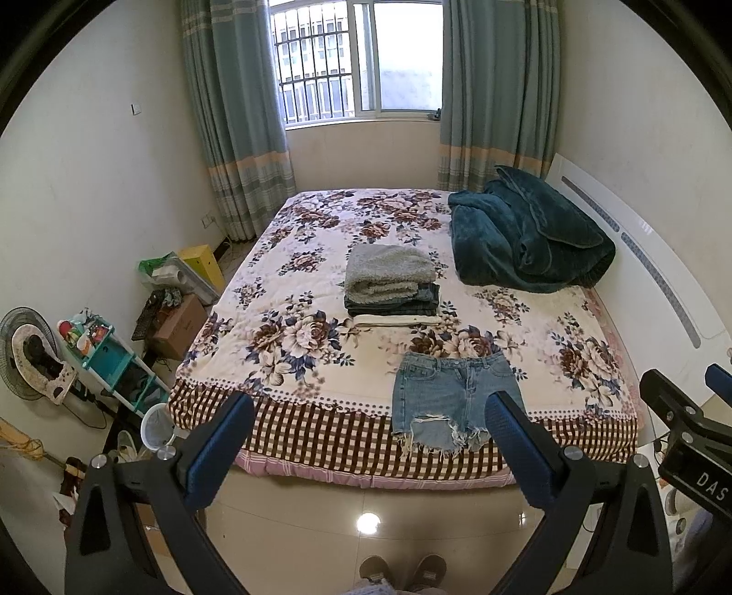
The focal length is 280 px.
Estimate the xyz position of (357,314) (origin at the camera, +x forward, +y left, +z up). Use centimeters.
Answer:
(114.8, 4.7, -1.4)

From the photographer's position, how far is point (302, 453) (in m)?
0.793

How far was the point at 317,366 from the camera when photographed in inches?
39.47

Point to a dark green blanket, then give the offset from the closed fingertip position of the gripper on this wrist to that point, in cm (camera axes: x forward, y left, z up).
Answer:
(526, 243), offset (102.3, -75.4, 35.6)

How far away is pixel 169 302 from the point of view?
5.388 ft

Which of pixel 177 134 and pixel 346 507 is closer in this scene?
pixel 346 507

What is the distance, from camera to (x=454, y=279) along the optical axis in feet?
4.344

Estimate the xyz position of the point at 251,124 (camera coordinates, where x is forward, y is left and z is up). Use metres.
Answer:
(1.821, 0.986, 1.565)

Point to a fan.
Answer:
[32, 357]

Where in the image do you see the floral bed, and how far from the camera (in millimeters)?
(293, 330), 1136 millimeters

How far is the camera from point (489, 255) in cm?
120.9

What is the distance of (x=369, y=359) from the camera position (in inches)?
40.20

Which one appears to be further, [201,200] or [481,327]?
[201,200]

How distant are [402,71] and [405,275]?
196.5 cm

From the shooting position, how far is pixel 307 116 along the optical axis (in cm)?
210.0

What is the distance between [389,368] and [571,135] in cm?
212.5

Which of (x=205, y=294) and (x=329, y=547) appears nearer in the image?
(x=329, y=547)

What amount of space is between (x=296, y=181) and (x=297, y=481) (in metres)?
2.358

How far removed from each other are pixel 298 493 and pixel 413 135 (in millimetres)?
2520

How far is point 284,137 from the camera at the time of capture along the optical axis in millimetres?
1982
